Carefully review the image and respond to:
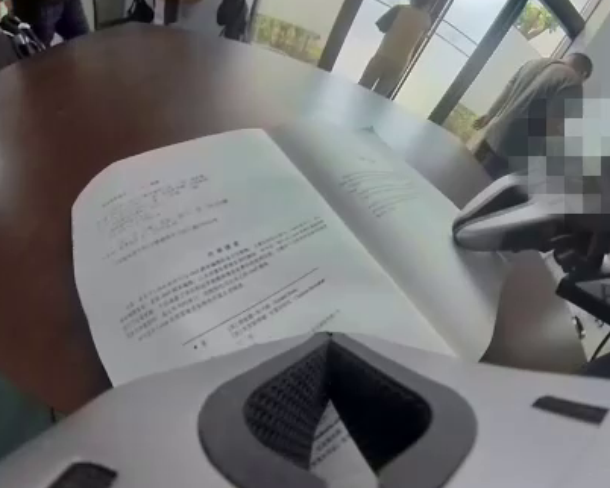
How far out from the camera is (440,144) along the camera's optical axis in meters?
0.53

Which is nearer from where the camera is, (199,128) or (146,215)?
(146,215)

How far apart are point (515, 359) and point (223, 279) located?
12.27 inches

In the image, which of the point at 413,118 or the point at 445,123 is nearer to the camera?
the point at 413,118

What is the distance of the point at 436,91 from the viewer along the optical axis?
2.18 m

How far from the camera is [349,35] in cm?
188.2

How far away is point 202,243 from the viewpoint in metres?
0.15

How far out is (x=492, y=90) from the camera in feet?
6.43

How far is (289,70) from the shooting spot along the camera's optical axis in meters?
0.46

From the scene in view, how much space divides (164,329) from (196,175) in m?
0.12

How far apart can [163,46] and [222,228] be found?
0.52m

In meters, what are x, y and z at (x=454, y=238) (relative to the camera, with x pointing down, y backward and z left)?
(-0.003, -0.203, -0.149)

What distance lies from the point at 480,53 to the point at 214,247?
11.014 ft

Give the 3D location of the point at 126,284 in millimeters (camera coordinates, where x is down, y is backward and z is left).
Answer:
(27, -125, 111)

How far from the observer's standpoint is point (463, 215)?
205 millimetres

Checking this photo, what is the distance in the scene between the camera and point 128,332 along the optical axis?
0.11m

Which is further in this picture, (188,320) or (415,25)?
(415,25)

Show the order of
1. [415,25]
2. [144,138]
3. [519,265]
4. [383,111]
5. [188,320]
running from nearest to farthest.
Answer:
1. [188,320]
2. [144,138]
3. [519,265]
4. [383,111]
5. [415,25]

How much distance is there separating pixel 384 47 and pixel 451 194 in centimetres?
262.3

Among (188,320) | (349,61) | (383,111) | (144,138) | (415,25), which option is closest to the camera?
(188,320)

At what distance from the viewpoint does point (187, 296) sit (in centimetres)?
13.4

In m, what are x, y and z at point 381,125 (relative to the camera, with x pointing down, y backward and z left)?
(-0.257, -0.438, -0.164)
